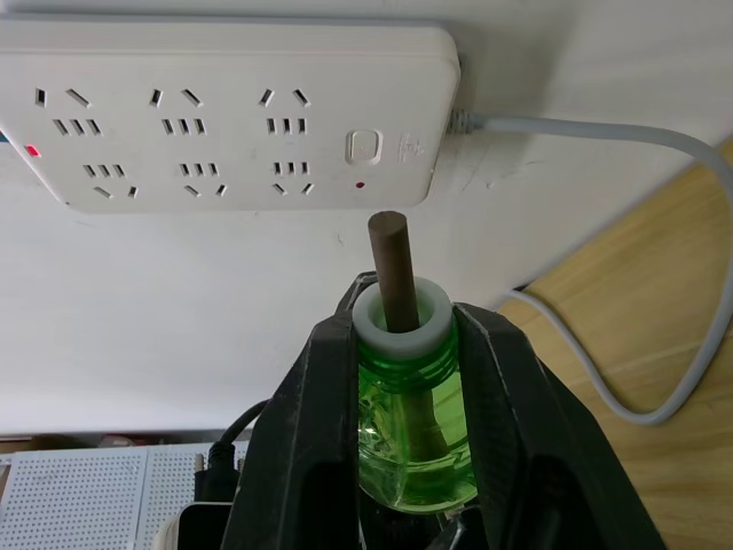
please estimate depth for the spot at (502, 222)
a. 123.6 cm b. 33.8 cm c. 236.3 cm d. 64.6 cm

b

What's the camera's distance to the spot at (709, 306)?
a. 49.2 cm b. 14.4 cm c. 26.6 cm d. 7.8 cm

c

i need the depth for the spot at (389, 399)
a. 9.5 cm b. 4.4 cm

a

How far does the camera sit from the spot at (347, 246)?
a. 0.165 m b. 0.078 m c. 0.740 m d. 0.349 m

d

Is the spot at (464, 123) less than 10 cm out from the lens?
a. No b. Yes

a

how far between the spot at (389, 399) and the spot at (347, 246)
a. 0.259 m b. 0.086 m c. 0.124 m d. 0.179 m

a

